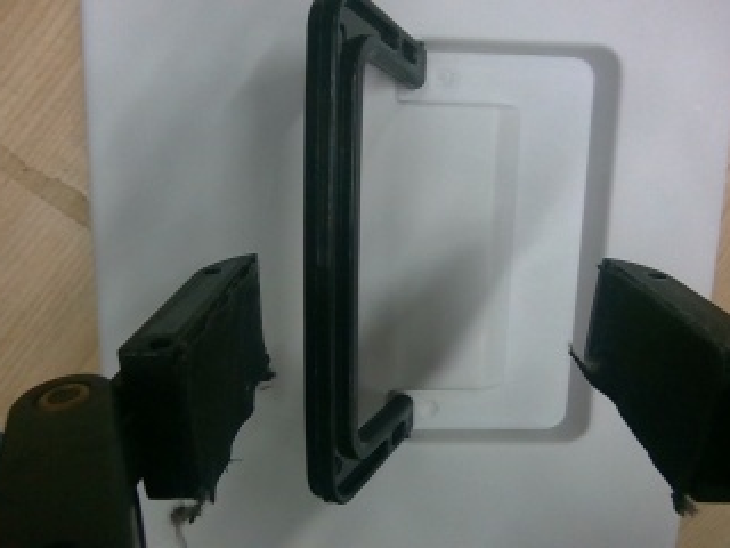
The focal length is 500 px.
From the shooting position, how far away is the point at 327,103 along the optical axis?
0.267 feet

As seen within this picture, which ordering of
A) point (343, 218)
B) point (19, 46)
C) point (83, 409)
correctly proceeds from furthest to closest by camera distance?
1. point (19, 46)
2. point (343, 218)
3. point (83, 409)

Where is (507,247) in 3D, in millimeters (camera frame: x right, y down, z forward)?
(41, -8, 141)

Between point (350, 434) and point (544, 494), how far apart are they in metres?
0.081

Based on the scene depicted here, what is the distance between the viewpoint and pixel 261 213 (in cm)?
13.0

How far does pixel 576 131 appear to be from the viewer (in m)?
0.137

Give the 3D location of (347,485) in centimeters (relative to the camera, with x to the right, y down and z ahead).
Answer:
(-0.4, 4.6, 10.9)

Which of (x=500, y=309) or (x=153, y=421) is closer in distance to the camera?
(x=153, y=421)

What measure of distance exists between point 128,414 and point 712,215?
0.154 m

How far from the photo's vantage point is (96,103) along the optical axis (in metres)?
0.138

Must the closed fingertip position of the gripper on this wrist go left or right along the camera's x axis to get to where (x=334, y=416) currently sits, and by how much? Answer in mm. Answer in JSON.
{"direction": "left", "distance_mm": 19}

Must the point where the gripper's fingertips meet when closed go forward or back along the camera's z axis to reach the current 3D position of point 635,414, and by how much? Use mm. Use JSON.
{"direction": "back", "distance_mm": 26}

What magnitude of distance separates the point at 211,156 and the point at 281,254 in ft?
0.116

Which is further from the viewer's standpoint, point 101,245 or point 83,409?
point 101,245

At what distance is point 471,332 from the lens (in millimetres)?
145

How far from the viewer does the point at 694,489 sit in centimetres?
7.3

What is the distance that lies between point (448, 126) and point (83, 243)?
0.124m

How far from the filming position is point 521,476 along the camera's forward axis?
0.149 metres

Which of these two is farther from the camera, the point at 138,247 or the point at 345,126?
the point at 138,247

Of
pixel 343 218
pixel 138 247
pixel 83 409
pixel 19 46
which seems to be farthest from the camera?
pixel 19 46

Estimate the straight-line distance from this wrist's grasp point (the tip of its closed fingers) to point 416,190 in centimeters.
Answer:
4.0

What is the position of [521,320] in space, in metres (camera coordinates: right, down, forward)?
(0.046, 0.014, 0.144)

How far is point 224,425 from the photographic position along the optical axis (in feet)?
0.269

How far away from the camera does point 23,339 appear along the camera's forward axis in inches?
6.75

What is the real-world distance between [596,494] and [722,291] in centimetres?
8.1

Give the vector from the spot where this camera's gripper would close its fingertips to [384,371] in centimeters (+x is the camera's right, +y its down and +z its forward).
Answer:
(-0.8, 2.1, 3.3)

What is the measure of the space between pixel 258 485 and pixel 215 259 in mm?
72
